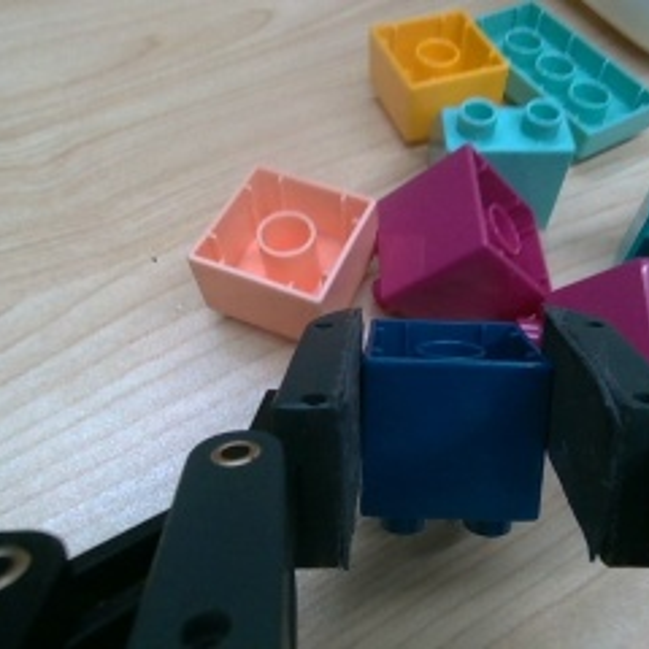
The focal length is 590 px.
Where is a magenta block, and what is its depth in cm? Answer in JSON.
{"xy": [461, 247], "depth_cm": 12.6}
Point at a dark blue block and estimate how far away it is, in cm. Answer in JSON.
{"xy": [455, 374], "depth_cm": 8.8}
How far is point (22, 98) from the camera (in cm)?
18.6
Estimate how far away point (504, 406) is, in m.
0.089
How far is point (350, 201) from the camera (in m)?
0.137
